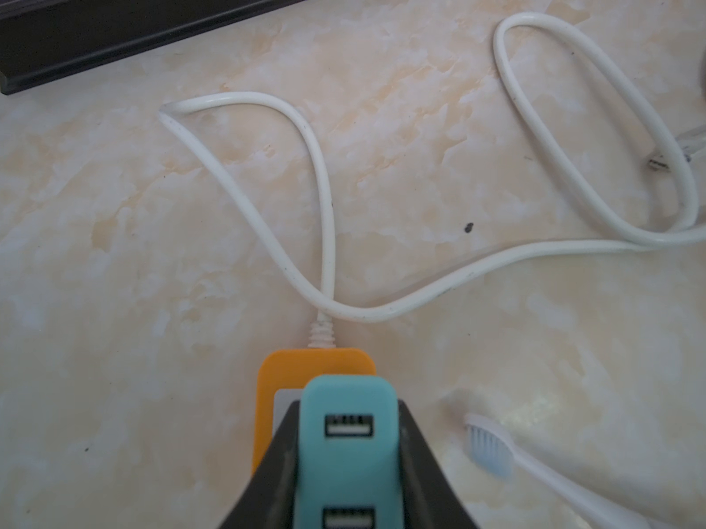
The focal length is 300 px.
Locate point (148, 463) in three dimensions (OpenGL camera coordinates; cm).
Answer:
(-9.4, -8.6, -13.8)

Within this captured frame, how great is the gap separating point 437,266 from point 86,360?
189 mm

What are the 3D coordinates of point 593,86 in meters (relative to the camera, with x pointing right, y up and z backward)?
(0.167, 0.115, -0.205)

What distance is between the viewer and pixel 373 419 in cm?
7.3

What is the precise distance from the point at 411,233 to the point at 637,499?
151 millimetres

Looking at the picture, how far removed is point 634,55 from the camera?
21.4 centimetres

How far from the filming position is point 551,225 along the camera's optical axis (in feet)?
0.572

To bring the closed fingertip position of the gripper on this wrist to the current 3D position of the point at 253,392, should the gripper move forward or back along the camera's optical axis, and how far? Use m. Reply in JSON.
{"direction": "forward", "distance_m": 0.050}

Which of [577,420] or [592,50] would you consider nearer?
[577,420]

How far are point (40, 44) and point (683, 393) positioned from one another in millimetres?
417

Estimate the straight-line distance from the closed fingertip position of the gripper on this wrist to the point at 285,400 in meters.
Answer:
0.026

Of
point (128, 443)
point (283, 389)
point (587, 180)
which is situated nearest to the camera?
point (283, 389)

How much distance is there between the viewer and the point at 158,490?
13.5 cm

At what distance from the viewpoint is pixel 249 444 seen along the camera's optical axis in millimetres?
140

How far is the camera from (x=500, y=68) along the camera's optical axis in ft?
0.672

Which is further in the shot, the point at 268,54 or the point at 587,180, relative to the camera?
the point at 268,54

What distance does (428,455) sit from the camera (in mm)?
73

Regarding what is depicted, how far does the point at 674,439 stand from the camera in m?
0.145

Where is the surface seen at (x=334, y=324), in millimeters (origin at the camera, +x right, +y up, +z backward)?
(-10, -29, -157)

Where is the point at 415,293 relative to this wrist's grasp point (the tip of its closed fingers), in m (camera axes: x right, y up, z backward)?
(0.034, 0.033, -0.061)

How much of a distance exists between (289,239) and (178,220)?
0.222 feet

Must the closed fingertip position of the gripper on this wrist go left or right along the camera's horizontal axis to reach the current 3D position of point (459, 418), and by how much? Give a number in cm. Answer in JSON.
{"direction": "right", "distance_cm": 5.3}

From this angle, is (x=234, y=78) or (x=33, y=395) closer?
(x=33, y=395)

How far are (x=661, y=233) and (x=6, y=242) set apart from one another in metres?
0.370

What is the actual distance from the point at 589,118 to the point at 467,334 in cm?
16.4

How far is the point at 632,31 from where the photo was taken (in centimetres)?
22.0

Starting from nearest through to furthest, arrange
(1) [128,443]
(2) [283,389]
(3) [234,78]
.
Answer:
(2) [283,389] < (1) [128,443] < (3) [234,78]
